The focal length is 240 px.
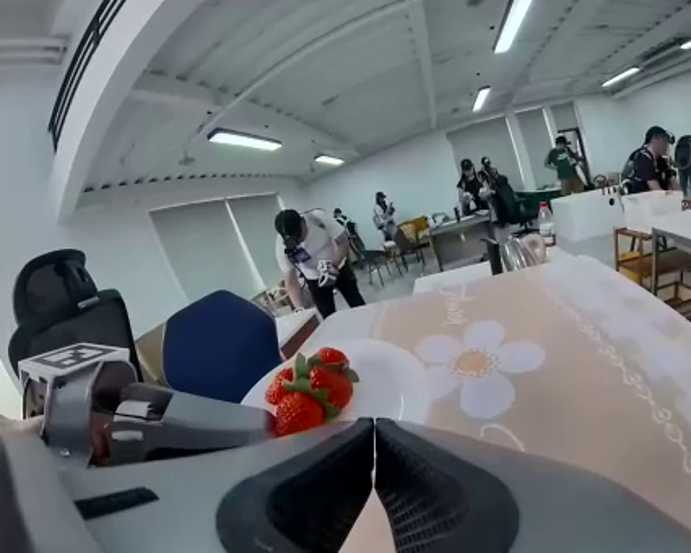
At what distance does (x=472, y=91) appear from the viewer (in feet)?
11.796

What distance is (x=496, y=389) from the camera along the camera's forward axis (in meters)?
0.212

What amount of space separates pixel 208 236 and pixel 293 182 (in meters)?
2.796

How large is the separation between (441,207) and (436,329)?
528.5cm

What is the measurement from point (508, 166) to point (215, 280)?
6.320 m

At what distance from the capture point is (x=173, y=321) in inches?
32.62

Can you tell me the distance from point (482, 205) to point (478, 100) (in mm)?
2177

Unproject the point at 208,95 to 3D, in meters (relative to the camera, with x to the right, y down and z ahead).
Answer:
(-1.316, -1.717, 1.939)

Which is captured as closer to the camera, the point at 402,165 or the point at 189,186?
the point at 189,186

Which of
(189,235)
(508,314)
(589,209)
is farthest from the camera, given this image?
(189,235)

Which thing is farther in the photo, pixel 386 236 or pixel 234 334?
pixel 386 236

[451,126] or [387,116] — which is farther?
[451,126]

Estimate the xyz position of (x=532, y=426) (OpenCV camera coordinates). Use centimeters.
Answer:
(16.0, 13.0, 15.3)

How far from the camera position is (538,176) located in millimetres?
4438

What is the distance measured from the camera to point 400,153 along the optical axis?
499.1cm

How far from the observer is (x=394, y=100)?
349.9 centimetres

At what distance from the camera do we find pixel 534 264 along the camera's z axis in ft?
2.573

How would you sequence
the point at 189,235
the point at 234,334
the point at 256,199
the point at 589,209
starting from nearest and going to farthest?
the point at 234,334 → the point at 589,209 → the point at 189,235 → the point at 256,199

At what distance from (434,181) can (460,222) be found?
264.1cm

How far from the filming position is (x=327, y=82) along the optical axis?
2648 mm

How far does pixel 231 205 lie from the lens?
14.677ft

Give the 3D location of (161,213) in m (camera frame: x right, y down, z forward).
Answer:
(-2.774, -0.972, 3.286)

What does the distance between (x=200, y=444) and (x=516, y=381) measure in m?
0.282
